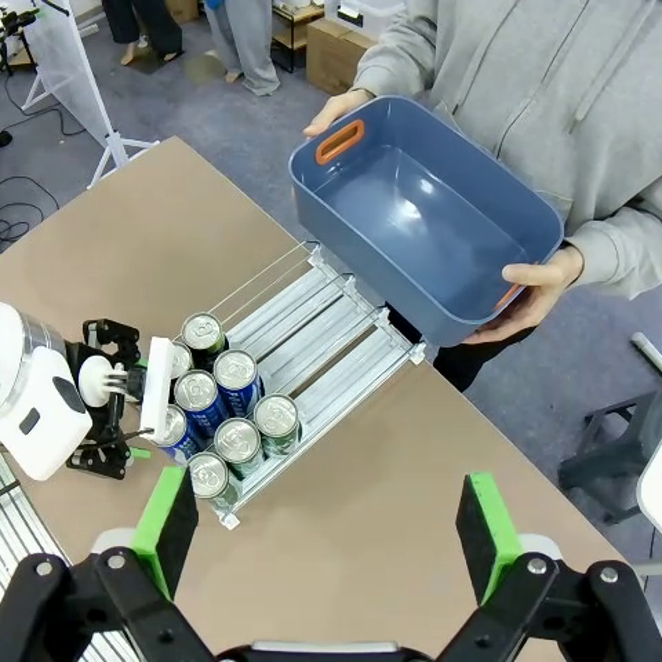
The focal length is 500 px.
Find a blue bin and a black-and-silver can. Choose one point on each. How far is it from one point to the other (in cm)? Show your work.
Blue bin: pixel (397, 193), depth ≈ 61.8 cm
Black-and-silver can: pixel (204, 338), depth ≈ 61.2 cm
Difference across the image ≈ 30.9 cm
Depth difference = 61.8 - 61.2 = 0.6 cm
Total distance = sqrt(difference across the image^2 + depth difference^2) = sqrt(30.9^2 + 0.6^2) = 30.9 cm
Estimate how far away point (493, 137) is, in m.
0.564
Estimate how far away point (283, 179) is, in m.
2.009
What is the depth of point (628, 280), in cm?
53.3
